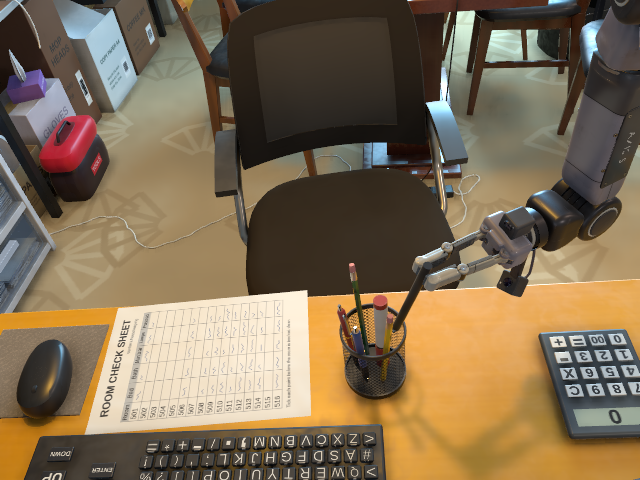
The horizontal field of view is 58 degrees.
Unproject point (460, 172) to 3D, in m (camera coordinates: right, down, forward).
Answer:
(0.519, -0.249, 2.136)

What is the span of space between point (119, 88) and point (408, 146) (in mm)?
1469

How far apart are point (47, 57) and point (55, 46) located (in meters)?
0.077

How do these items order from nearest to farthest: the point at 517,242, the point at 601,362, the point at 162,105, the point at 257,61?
the point at 517,242 → the point at 601,362 → the point at 257,61 → the point at 162,105

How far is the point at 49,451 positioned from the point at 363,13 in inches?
40.10

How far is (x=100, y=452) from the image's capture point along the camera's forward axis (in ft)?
2.354

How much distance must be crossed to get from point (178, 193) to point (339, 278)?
123.7 centimetres

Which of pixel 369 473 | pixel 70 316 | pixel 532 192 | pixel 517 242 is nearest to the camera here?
pixel 517 242

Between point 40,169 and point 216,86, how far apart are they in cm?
77.0

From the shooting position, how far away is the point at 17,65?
2.175 metres

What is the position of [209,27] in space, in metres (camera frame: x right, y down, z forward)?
(-0.630, -1.212, 3.298)

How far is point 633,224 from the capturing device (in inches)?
74.92

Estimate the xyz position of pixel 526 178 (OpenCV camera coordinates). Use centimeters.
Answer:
(75.6, -22.5, 211.6)

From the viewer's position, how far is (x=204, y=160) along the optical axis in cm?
239.6

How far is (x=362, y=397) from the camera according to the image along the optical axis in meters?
0.752

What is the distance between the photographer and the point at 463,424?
71.2 cm

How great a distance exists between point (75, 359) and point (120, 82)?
7.329 ft

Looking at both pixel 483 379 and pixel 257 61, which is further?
pixel 257 61

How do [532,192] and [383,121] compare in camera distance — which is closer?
[383,121]

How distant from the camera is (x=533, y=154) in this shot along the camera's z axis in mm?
2209

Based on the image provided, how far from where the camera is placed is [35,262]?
1.996 meters

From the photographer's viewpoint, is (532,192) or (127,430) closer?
(127,430)

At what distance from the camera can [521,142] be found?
2268mm
